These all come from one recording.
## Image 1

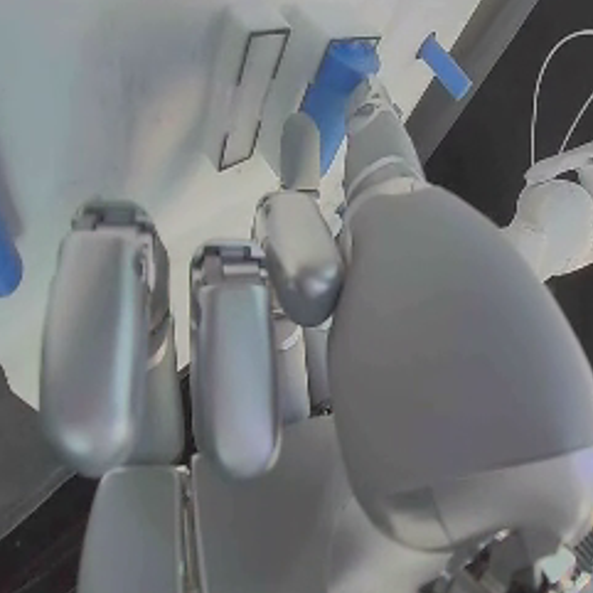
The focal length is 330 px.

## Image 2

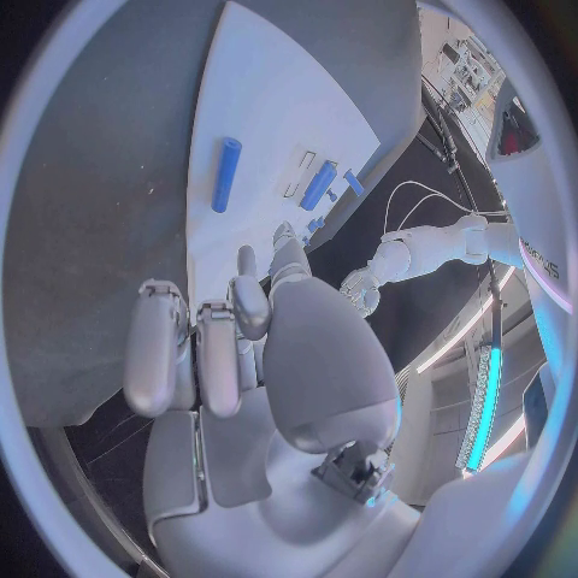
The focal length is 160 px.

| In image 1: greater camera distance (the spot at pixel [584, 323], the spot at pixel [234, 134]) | spot at pixel [584, 323] |
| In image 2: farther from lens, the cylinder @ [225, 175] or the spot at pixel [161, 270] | spot at pixel [161, 270] |
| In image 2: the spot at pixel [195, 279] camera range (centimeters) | 20.2 |
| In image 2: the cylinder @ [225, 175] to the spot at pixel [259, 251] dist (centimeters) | 18.3 |
